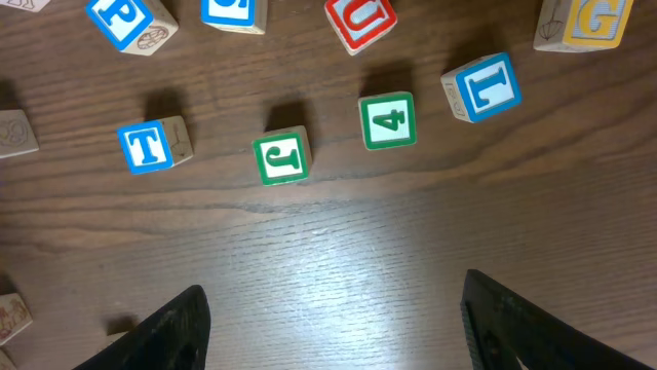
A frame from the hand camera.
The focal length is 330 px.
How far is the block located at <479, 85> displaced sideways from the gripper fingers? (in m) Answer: 0.085 right
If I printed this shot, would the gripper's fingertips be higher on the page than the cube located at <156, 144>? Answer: no
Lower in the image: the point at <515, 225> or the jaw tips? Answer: the jaw tips
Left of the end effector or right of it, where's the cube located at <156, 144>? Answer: left
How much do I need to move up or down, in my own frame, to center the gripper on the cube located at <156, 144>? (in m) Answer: 0.008 up
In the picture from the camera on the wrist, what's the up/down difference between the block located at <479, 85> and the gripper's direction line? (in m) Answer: 0.044 up
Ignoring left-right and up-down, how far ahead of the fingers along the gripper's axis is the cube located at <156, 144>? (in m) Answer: 0.124
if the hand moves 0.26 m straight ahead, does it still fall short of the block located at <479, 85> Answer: no
